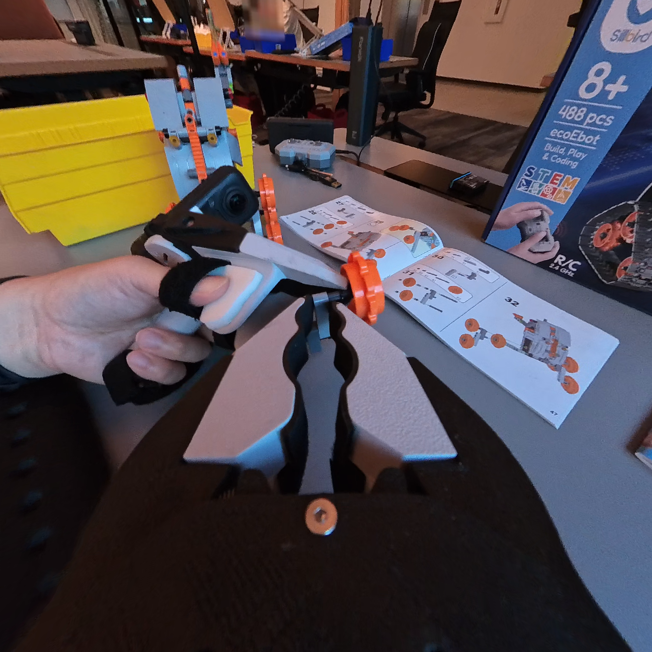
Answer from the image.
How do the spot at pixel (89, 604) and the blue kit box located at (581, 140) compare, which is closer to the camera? The spot at pixel (89, 604).
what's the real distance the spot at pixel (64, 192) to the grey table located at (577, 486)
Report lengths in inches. 20.2 in.
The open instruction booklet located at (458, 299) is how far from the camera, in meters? 0.266 m.
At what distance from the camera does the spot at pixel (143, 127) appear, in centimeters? 45.2 cm.
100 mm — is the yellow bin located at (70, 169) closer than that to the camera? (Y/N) N.
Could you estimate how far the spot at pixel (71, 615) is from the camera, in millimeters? 42 mm.
